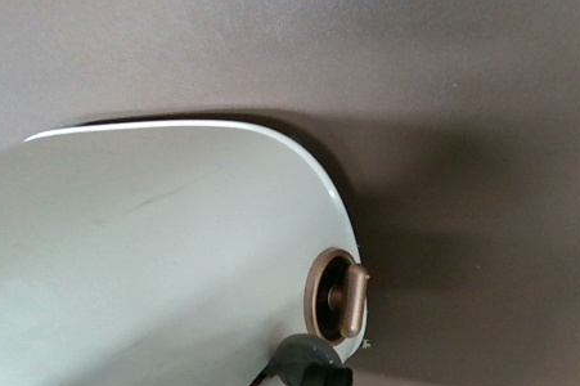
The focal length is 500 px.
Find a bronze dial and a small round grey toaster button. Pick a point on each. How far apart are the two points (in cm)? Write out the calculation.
Bronze dial: at (341, 296), depth ≈ 20.1 cm
Small round grey toaster button: at (302, 357), depth ≈ 16.2 cm
Difference in the image plane ≈ 1.7 cm
Depth difference = 20.1 − 16.2 = 3.9 cm
Total distance = √(difference in the image plane² + depth difference²) = √(1.7² + 3.9²) = 4.3 cm
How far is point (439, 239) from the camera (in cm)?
22.2
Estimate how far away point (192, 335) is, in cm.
14.0
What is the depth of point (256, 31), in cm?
21.4
